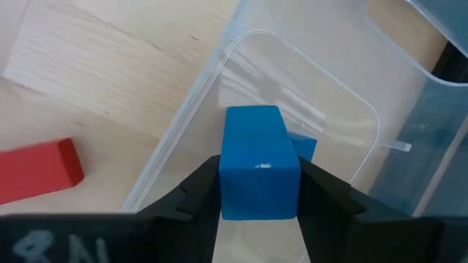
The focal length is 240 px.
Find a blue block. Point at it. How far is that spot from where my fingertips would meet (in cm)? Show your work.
Where the fingertips would meet: at (256, 169), depth ≈ 10.9 cm
Blue block: at (259, 171), depth ≈ 8.8 cm
Forward = object depth − fingertip depth = 8.8 − 10.9 = -2.1 cm
Right of the fingertips ≈ -0.1 cm
Down from the fingertips ≈ -0.3 cm
Total distance = √(forward² + right² + down²) = √((-2.1)² + (-0.1)² + (-0.3)²) = 2.1 cm
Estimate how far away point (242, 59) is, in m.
0.139
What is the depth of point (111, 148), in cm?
13.3
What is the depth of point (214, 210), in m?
0.088
